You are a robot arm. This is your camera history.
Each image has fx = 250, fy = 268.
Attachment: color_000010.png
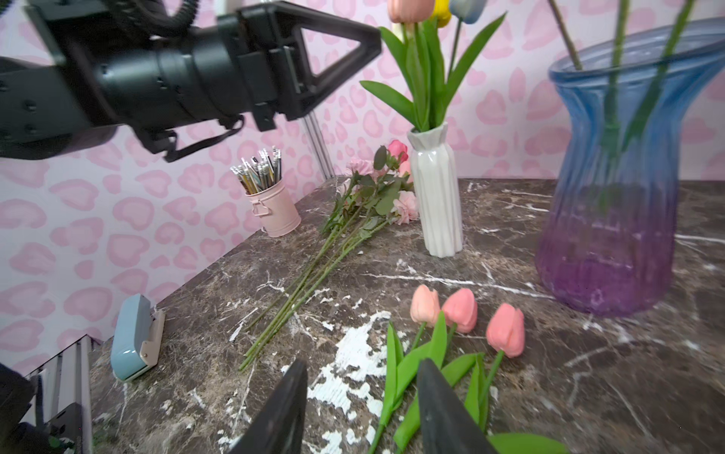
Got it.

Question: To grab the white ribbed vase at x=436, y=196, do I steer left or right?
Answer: From what I can see, right.

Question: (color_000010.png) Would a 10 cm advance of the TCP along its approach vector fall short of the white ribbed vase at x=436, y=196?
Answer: yes

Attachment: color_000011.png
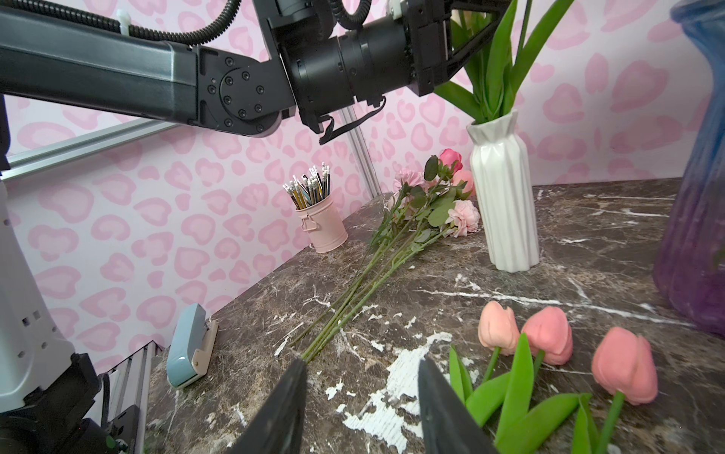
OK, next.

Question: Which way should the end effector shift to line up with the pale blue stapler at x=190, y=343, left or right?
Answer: Left, that's it.

